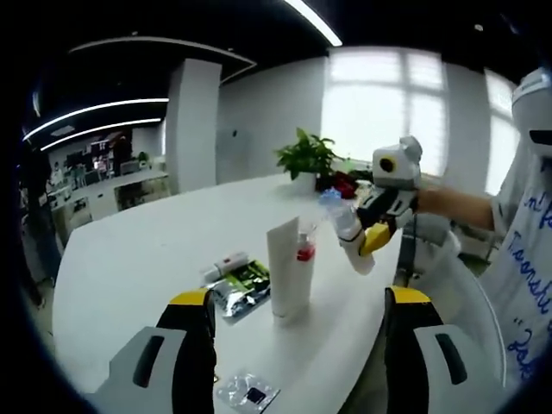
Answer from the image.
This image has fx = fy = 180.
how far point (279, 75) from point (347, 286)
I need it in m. Looks like 2.991 meters.
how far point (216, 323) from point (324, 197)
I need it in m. Looks like 0.735 meters.
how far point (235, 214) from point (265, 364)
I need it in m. Looks like 0.599 meters.
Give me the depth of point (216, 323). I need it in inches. Depth: 10.1 inches.
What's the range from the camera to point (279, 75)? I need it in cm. 225.7 centimeters or so.
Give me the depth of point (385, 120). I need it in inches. It's roughly 71.6 inches from the lens.
